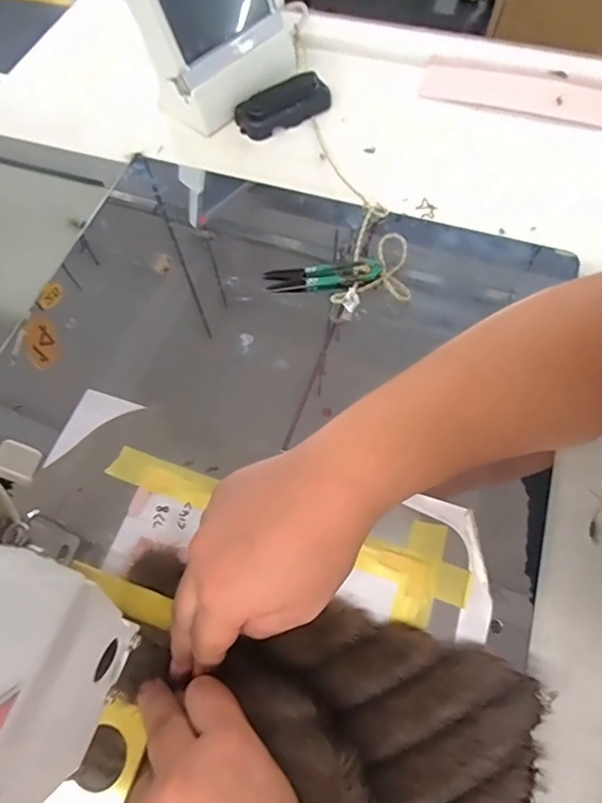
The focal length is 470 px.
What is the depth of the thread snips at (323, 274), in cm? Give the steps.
Edges: (266, 284), (382, 271)
Real size ~ 10.5 cm
Size in pixels = sqrt((382 - 266)**2 + (284 - 271)**2) = 117 px
Depth = focal length * real size / size in pixels = 470 * 10.5 / 117 = 42.2 cm
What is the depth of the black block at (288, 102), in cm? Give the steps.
Edges: (238, 126), (326, 85)
Real size ~ 11.0 cm
Size in pixels = sqrt((326 - 238)**2 + (126 - 85)**2) = 97 px
Depth = focal length * real size / size in pixels = 470 * 11.0 / 97 = 53.3 cm
